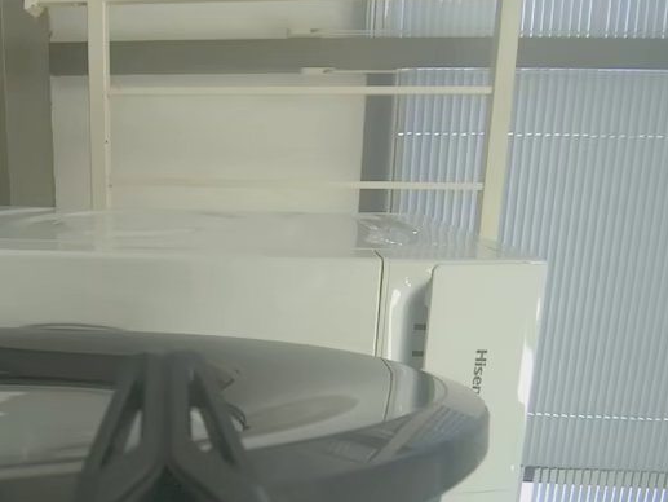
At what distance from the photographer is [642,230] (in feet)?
3.85

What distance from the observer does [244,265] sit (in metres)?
0.42

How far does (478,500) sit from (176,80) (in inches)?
31.14

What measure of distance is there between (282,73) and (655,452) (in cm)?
93.1

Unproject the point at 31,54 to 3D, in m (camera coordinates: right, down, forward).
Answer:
(-0.481, -0.319, 0.951)

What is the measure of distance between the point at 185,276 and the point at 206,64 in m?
0.70

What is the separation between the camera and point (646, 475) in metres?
1.27

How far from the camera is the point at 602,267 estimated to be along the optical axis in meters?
1.18

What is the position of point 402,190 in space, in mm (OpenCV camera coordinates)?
(108, -98, 1106)

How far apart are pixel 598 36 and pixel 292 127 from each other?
0.49 m

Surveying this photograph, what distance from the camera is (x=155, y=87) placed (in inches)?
40.57

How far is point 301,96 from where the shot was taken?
41.66 inches

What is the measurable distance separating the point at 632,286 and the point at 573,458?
1.064ft

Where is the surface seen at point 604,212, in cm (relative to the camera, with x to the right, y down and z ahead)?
(43.0, -6.1, 116.1)

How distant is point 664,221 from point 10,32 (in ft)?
3.59

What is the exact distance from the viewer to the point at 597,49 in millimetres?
1105

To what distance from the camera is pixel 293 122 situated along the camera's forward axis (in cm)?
106.7

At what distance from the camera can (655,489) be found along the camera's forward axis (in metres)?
1.28
